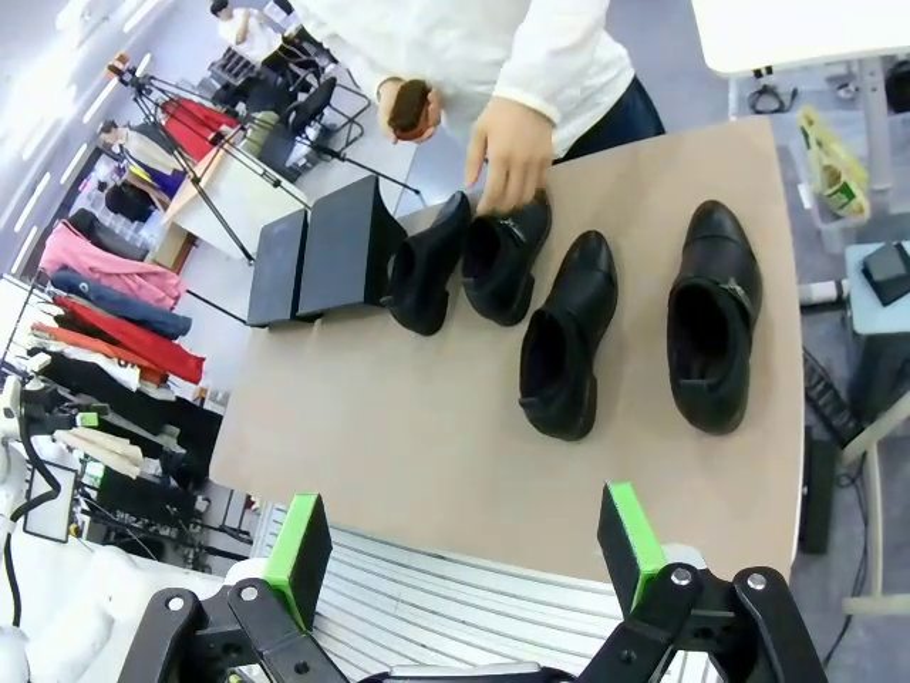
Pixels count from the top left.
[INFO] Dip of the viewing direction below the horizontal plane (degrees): 42
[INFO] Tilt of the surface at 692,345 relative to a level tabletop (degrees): 42
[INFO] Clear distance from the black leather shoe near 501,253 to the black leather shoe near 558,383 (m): 0.070
